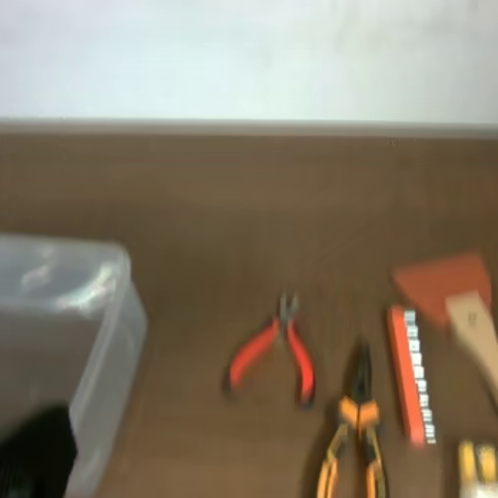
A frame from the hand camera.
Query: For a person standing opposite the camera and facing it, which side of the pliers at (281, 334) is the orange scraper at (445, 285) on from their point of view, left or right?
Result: Left
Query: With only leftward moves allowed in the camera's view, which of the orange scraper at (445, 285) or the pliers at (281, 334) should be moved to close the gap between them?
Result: The orange scraper
